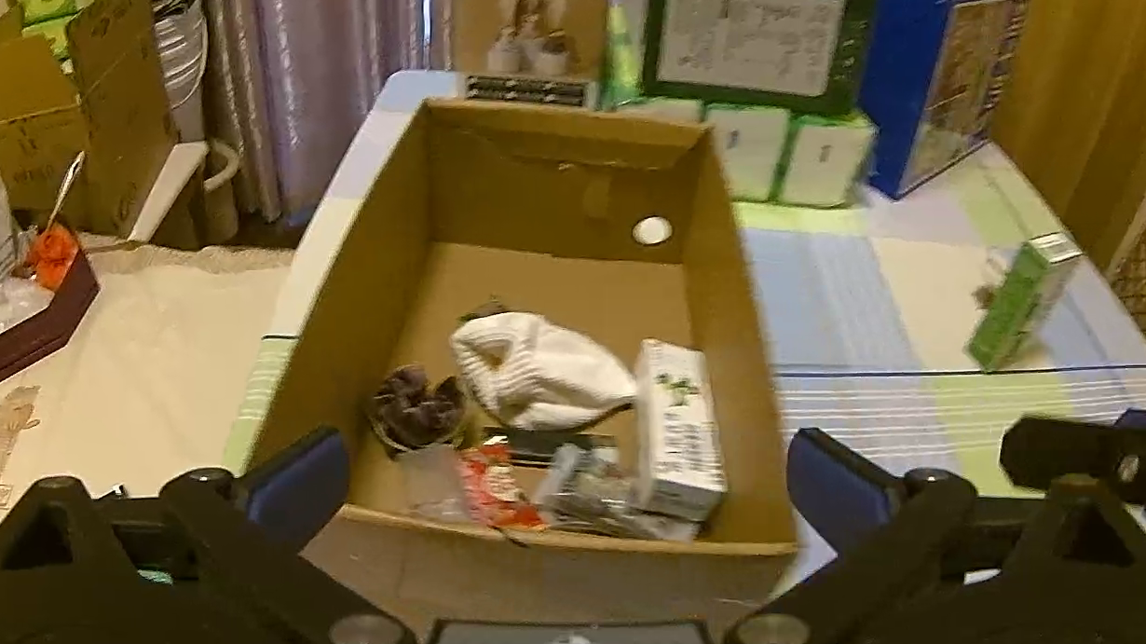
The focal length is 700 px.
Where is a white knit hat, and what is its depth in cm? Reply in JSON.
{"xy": [544, 378], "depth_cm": 40.6}
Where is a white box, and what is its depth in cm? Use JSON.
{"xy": [684, 483], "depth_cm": 34.0}
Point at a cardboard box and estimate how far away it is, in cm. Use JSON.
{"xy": [493, 201], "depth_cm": 53.9}
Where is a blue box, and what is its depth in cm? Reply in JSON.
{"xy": [948, 24], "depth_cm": 55.6}
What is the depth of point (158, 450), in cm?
67.0
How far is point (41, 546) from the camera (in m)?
0.069
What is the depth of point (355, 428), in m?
0.381
